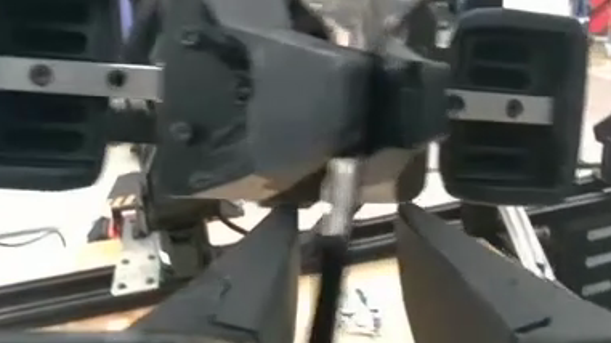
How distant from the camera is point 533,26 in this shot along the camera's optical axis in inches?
6.26

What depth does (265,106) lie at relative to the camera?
0.338 ft

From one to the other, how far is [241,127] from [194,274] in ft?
1.590

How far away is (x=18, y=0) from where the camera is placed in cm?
13.7

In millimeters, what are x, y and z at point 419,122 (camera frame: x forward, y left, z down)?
(85, -19, -8)

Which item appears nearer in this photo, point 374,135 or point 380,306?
point 374,135

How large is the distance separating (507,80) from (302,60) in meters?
0.100

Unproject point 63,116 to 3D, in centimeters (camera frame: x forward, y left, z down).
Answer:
(14.7, 6.9, -1.6)

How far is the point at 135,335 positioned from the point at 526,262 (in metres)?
0.607

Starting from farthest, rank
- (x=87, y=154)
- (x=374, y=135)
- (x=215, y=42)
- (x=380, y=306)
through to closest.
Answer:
(x=380, y=306)
(x=87, y=154)
(x=215, y=42)
(x=374, y=135)

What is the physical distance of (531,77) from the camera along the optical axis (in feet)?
0.549

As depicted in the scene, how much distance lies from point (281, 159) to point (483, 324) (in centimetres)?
4.7

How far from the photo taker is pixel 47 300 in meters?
0.580

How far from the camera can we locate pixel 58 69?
13.8cm

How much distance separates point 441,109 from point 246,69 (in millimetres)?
57

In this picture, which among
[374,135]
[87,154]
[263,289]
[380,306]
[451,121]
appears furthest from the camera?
[380,306]

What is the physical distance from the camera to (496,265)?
77 millimetres

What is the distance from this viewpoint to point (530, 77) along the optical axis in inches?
6.59

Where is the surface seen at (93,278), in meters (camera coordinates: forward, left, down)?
(0.604, 0.244, 0.122)

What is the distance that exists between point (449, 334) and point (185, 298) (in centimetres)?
4.0

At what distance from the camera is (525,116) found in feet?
0.539

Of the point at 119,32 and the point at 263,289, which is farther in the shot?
the point at 119,32
